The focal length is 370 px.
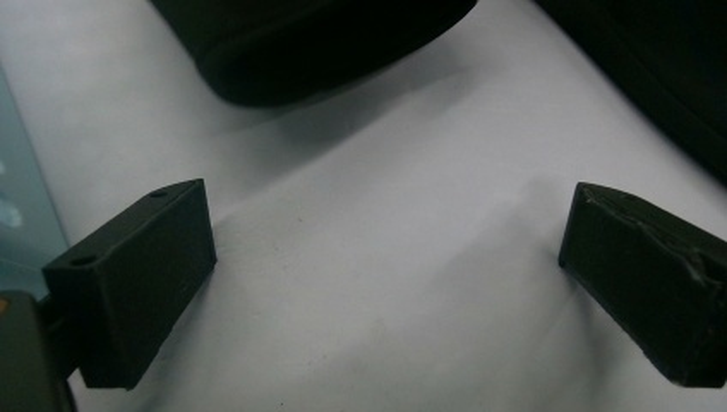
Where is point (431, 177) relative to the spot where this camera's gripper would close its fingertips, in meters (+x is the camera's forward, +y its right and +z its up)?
(0.000, 0.015, 0.004)

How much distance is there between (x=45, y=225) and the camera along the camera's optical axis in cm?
9.0

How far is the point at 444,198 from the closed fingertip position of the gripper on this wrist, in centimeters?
1.9

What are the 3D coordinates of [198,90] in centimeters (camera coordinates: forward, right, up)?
(11.9, -5.3, 3.7)

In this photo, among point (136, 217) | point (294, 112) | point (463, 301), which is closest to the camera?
point (136, 217)

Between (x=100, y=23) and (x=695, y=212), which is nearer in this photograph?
(x=695, y=212)

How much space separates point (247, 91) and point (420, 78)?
0.183 ft

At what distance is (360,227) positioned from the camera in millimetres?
101

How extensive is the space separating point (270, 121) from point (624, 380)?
0.116m

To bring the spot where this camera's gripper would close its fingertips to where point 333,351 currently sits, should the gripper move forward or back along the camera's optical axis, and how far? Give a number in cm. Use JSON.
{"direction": "back", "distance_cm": 2.0}

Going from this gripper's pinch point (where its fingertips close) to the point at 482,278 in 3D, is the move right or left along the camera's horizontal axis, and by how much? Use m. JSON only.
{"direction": "right", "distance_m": 0.026}

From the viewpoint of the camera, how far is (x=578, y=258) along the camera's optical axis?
0.082m

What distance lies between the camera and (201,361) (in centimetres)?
8.6

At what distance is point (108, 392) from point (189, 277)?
0.028 m

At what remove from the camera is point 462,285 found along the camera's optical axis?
95mm

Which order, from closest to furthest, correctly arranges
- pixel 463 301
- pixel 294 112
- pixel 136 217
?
1. pixel 136 217
2. pixel 463 301
3. pixel 294 112

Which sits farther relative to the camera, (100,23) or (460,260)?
(100,23)

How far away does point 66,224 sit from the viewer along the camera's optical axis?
0.325 ft

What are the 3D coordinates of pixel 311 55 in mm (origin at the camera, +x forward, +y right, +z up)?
(116, -16, 47)

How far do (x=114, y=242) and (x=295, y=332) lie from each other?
0.045 m

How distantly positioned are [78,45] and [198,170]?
0.069 meters

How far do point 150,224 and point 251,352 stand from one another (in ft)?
0.127

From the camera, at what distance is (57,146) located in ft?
0.359

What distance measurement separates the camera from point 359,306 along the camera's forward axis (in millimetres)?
92

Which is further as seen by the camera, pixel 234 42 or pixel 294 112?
pixel 294 112

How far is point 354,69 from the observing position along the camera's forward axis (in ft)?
0.401

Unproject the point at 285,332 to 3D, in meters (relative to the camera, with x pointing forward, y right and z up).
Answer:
(0.089, -0.019, -0.030)
